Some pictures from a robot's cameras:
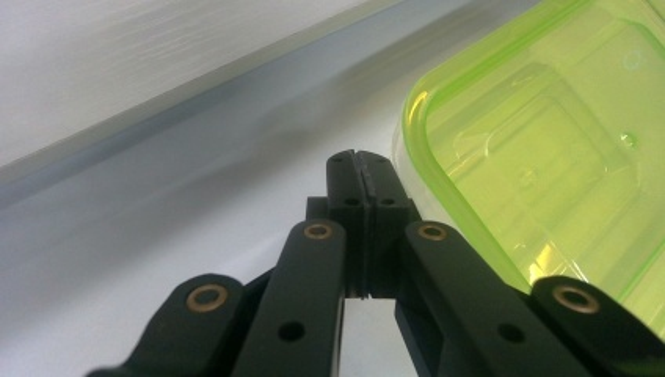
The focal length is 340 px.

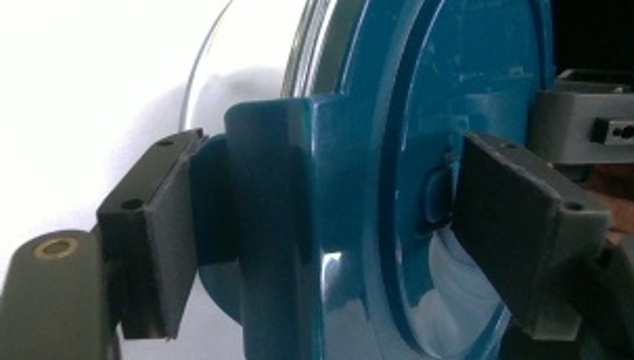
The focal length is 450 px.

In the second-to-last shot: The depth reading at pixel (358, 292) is 3.4 inches.
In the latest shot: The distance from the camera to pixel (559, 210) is 3.0 inches.
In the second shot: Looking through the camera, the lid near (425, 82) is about 3.9 inches away.
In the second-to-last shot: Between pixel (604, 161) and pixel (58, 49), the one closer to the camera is pixel (58, 49).
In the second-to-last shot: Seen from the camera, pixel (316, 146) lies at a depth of 5.5 inches.
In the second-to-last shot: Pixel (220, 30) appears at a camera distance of 5.0 inches.
